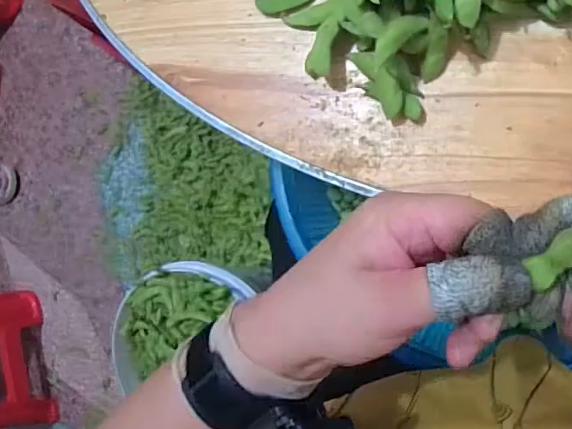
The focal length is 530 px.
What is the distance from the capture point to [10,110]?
1513 mm

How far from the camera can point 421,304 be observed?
0.20 m

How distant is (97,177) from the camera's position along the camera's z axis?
1.36m

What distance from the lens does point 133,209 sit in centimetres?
129.4

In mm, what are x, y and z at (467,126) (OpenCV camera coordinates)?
(99, -48, 275)

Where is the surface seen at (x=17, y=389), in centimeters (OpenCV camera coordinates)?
(-78.0, 49.2, 129.5)

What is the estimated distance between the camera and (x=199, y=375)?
0.26m

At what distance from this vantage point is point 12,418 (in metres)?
1.32

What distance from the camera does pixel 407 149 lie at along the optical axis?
0.29m

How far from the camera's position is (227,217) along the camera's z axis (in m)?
1.15

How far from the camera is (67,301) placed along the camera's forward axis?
1.40 metres
